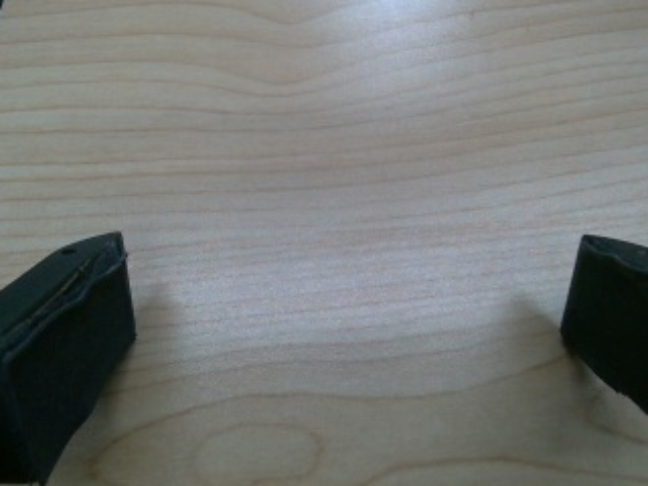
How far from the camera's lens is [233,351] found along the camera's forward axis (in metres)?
0.103

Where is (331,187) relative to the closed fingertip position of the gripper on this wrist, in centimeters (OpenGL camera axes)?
(-0.2, 2.2, -1.2)

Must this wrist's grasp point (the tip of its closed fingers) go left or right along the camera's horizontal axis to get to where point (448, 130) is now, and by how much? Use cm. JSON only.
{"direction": "right", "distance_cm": 3.3}

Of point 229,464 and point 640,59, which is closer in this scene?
point 229,464

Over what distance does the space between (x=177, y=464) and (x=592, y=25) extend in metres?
0.187

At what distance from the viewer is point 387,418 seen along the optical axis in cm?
9.9

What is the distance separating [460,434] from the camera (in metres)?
0.098

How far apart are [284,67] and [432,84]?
0.048 m

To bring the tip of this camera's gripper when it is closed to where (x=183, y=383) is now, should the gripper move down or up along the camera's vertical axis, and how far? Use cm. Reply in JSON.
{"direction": "down", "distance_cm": 2.6}

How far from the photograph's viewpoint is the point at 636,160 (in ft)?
0.436

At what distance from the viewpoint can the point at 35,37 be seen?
147mm

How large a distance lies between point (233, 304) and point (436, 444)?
56mm

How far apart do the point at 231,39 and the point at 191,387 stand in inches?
4.54

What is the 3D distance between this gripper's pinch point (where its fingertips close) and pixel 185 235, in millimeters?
42

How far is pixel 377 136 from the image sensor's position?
13.3 cm

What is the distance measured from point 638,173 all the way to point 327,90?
3.75 inches

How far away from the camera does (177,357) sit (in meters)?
0.102

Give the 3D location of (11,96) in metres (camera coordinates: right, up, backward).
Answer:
(-0.101, 0.048, -0.135)

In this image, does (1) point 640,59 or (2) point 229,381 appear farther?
(1) point 640,59

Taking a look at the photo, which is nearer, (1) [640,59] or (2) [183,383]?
(2) [183,383]

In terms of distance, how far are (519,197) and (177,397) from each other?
0.104 metres

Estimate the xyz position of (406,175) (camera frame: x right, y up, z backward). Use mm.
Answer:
(23, 20, -128)

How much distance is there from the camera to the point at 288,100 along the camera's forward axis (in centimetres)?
13.8

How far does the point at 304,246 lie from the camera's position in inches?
4.57

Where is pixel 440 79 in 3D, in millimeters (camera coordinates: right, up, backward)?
(38, 53, -145)
